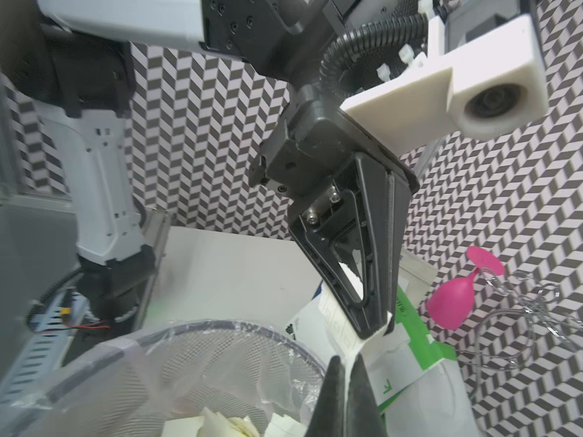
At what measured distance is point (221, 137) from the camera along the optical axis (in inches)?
26.32

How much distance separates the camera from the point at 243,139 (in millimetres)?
682

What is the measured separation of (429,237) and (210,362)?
716 millimetres

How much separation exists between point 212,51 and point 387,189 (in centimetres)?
18.9

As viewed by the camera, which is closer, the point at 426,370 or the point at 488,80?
the point at 488,80

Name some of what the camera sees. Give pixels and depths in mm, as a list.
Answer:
- held receipt [341,329]: 117 mm

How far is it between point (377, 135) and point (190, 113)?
23.60 inches

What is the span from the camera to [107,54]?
0.314m

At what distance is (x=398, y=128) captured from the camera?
123mm

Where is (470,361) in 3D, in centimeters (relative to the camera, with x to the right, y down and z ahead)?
(44.6, 33.3, 53.9)

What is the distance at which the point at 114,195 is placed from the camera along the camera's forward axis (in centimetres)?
38.8

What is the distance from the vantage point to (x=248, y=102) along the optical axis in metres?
0.635

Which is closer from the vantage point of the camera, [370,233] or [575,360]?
[370,233]

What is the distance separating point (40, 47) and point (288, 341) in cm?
35.8

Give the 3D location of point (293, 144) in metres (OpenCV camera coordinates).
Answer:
(0.002, -0.034, 0.123)

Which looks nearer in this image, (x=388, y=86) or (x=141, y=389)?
(x=388, y=86)

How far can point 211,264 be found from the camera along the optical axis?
673 millimetres

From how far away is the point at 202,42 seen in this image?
219mm
